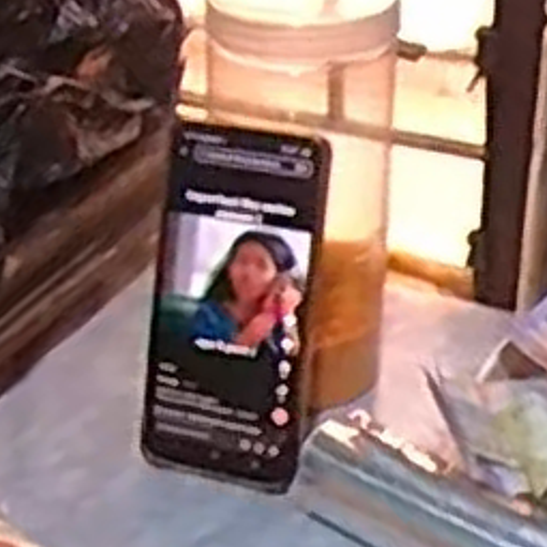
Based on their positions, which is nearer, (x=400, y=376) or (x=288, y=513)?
(x=288, y=513)

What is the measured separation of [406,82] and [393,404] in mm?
208

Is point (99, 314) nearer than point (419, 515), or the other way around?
point (419, 515)

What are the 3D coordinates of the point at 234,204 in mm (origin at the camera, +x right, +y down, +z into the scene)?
(-18, -32, 616)

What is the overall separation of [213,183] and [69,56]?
0.632ft

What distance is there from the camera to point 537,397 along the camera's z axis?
596 millimetres

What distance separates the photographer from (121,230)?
776mm

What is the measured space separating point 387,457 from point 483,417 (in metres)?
0.05

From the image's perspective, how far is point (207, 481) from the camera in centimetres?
64.6

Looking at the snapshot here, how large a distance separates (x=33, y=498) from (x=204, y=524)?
0.09 metres

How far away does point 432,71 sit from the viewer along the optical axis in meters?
0.82

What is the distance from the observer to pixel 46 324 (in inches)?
28.67

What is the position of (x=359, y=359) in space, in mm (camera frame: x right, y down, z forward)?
(44, 44, 695)

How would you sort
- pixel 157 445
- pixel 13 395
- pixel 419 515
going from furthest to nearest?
pixel 13 395
pixel 157 445
pixel 419 515

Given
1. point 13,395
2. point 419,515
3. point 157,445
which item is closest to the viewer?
point 419,515

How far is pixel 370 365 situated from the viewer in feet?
2.30

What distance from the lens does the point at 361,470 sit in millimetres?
588

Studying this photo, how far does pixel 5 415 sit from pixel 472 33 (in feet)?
1.20

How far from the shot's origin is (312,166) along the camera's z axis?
604mm

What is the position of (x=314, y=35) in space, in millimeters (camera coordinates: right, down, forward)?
(19, -111, 622)

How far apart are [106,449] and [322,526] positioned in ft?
0.38

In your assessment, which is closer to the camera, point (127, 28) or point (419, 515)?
point (419, 515)

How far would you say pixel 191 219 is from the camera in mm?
620
